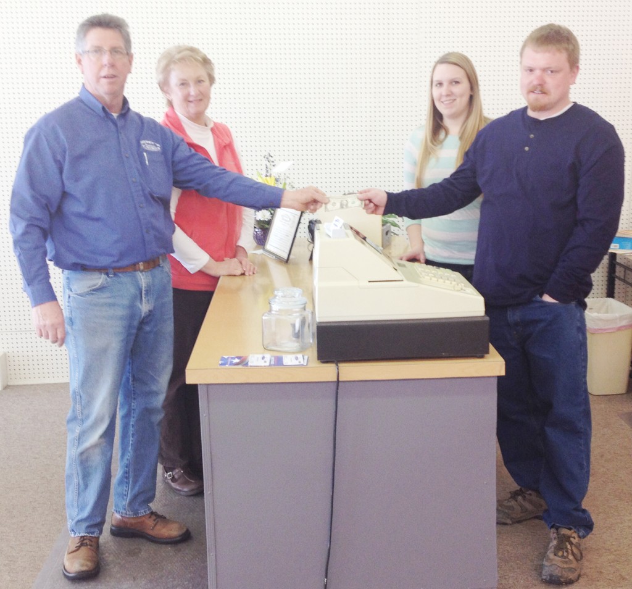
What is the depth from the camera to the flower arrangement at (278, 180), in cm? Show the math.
Opposite edges: (282, 161), (255, 227)
Real span parallel to the image plane ~ 33.6 cm
Apparent span = sqrt((282 - 255)**2 + (227 - 161)**2) = 71 px
Focal length ~ 680 px
Depth = focal length * real span / apparent span = 680 * 33.6 / 71 = 321.8 cm
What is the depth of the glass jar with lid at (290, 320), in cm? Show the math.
Opposite edges: (287, 287), (287, 353)
Real span parallel to the image plane ~ 18.1 cm
Apparent span = 353 - 287 = 66 px
Depth = focal length * real span / apparent span = 680 * 18.1 / 66 = 186.5 cm
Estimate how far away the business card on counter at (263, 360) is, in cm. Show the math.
Opposite edges: (219, 360), (307, 360)
Real span parallel to the image plane ~ 23.1 cm
Apparent span = 307 - 219 = 88 px
Depth = focal length * real span / apparent span = 680 * 23.1 / 88 = 178.5 cm
